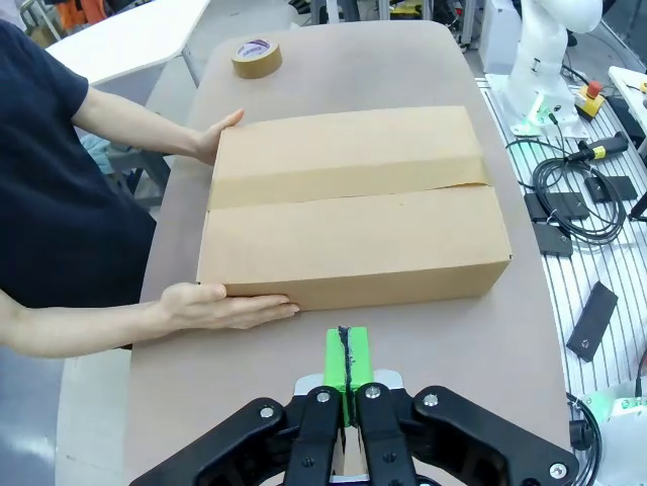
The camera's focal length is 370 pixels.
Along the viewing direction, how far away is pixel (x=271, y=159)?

46.8 cm

